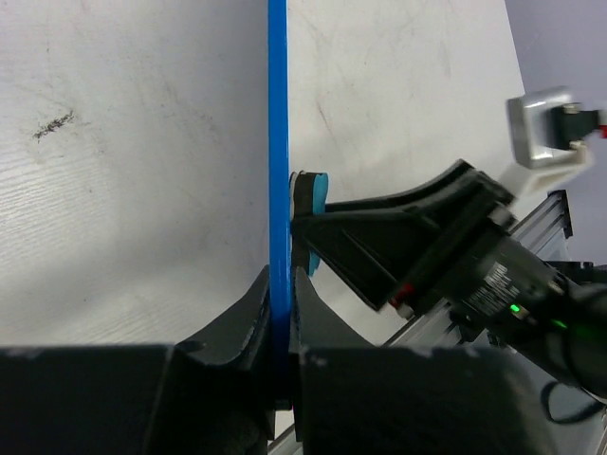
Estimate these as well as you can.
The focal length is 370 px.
excess range of point column 235, row 23 relative to point column 282, row 26 - 19.7 cm
estimated depth of point column 196, row 254 - 28.3 cm
point column 370, row 97 vs point column 423, row 56 nearer - point column 370, row 97
deeper of point column 593, row 258 and point column 146, row 273 - point column 593, row 258
point column 370, row 97 ↔ point column 146, row 273 distance - 29.2 cm
point column 282, row 26 to point column 423, row 56 dist - 41.9 cm
